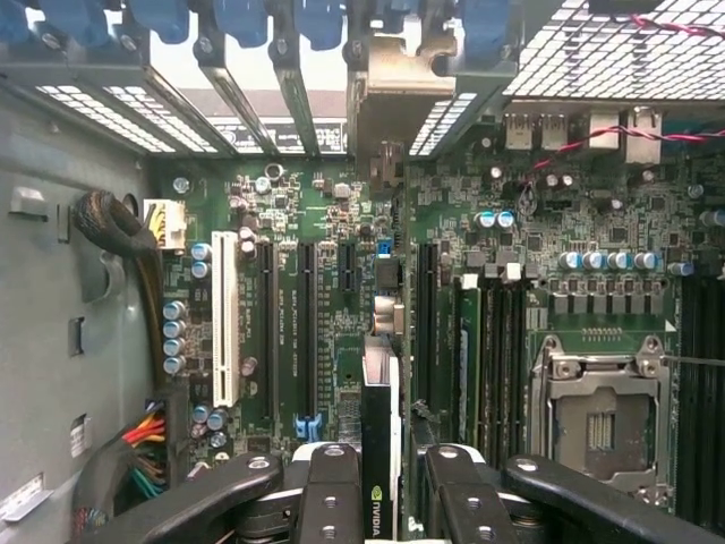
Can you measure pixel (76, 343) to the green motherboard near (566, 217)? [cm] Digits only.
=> 23.4
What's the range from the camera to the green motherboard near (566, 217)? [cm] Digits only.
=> 23.4
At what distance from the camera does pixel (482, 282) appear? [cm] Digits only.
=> 22.1
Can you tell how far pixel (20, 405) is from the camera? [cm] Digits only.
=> 14.1
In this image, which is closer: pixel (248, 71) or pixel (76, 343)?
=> pixel (248, 71)
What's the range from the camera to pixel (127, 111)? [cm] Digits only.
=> 15.5
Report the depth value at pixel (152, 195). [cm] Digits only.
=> 22.6
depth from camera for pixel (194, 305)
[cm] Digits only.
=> 22.8
